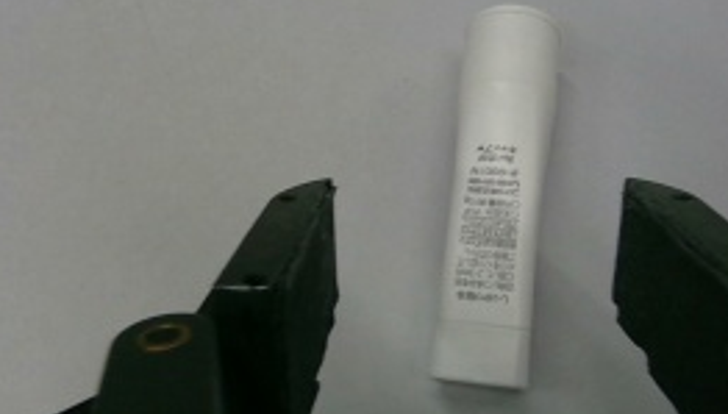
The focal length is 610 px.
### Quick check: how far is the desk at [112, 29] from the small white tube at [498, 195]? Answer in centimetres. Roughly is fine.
14 centimetres

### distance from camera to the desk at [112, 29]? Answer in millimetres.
202 millimetres

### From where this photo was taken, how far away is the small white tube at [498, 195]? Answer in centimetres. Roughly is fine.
13 centimetres

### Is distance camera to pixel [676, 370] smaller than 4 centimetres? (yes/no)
No

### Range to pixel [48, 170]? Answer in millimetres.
186 millimetres

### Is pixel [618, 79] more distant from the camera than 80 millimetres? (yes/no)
Yes

